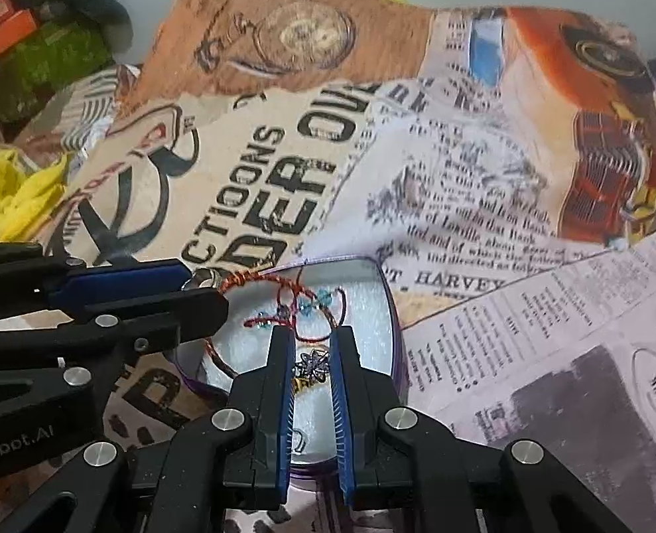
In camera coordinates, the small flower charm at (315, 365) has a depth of 16.7 cm.
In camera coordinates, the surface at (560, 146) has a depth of 29.9 cm.
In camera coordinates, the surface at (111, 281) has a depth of 14.0 cm.
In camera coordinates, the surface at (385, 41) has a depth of 46.7 cm.
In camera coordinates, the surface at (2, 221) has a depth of 42.0 cm.
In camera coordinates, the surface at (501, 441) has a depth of 14.8 cm.
